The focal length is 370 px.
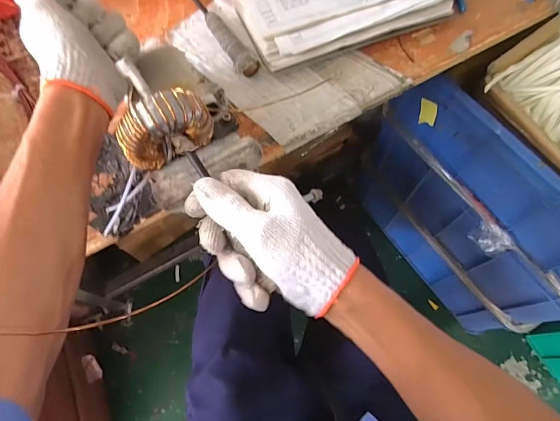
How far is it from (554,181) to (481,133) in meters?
0.133

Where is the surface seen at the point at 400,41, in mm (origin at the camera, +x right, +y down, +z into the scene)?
(180, -252, 545)

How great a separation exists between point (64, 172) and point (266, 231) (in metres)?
0.174

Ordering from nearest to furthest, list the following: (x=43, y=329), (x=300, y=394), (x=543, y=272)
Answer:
(x=43, y=329) < (x=300, y=394) < (x=543, y=272)

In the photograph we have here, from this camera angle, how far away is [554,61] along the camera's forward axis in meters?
0.630

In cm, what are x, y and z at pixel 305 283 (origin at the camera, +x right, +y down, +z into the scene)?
(1.9, 5.4, 28.2)

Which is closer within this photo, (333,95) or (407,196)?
(333,95)

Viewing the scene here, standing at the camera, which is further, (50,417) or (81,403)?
(81,403)

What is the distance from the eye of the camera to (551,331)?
0.985 meters

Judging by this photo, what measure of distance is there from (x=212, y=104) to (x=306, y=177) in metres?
0.764

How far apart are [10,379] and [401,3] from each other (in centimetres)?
61.9

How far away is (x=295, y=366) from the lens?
1.732 ft

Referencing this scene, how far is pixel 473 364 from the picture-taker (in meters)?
0.293

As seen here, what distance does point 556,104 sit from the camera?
630mm

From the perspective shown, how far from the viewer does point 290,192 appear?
0.299 m

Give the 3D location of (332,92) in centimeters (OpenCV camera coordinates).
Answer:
(7.4, -16.6, 51.6)

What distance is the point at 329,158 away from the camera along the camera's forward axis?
1113 mm

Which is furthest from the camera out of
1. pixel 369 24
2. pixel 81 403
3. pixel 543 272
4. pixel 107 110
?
pixel 81 403

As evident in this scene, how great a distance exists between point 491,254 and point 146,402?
3.190 feet

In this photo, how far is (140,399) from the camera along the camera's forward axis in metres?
1.072

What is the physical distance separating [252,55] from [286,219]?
0.320 m

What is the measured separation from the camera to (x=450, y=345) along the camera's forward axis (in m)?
0.297
